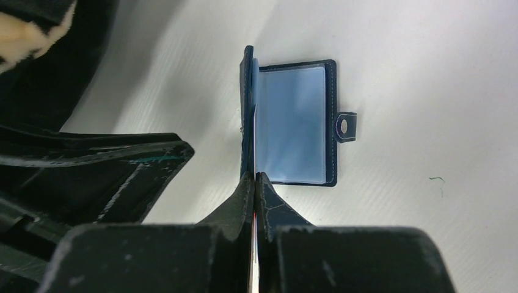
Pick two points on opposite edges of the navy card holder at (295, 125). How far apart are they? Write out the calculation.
Actual size ≈ 10.4 cm
Edge pixels: (294, 184), (299, 63)
Size in the image = √((299 − 294)² + (184 − 63)²) = 121 px
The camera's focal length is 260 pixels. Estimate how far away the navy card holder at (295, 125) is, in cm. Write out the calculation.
Depth = focal length × actual size / size in the image = 260 × 10.4 / 121 = 22.3 cm
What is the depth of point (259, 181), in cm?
12.5
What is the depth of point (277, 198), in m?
0.102
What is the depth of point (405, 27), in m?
0.201
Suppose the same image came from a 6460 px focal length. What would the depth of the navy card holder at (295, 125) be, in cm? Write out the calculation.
Depth = focal length × actual size / size in the image = 6460 × 10.4 / 121 = 555.2 cm
